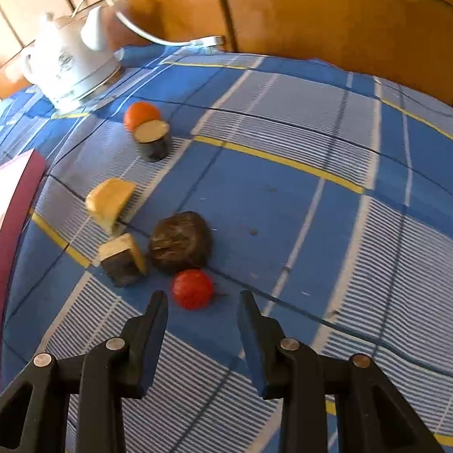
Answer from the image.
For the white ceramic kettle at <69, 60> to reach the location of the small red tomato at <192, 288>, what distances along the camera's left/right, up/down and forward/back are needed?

Right 20.2 cm, down 30.3 cm and back 13.6 cm.

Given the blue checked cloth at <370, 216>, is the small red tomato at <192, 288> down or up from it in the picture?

Down.

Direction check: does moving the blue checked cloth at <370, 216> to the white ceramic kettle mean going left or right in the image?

Left.

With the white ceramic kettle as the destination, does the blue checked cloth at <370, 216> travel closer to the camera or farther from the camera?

Farther.

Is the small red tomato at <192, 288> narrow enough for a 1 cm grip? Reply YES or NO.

NO.

